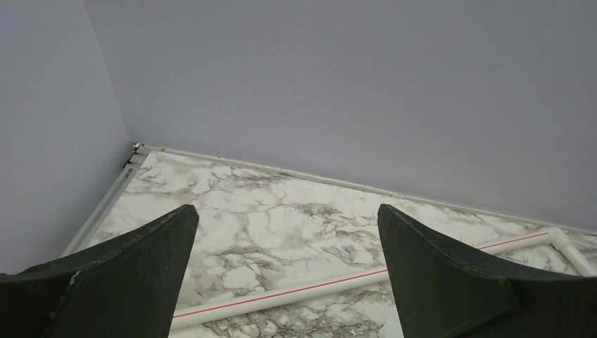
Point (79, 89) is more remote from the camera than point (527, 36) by 7.4 cm.
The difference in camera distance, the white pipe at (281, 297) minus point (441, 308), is 39.3 cm.
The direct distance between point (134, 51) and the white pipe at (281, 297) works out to 49.3 cm.
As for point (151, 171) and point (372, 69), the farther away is point (151, 171).
